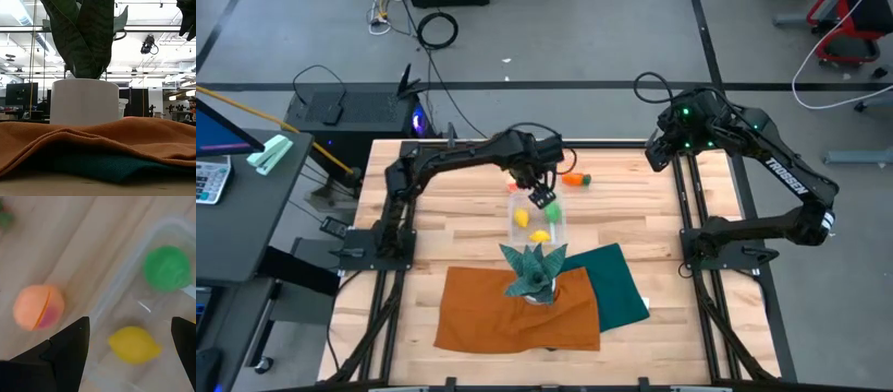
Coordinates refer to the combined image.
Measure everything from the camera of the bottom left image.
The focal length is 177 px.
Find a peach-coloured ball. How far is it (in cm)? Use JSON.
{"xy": [38, 306], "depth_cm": 18.4}
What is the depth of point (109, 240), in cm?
21.2
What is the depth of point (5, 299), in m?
0.22
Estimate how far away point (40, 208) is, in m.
0.20
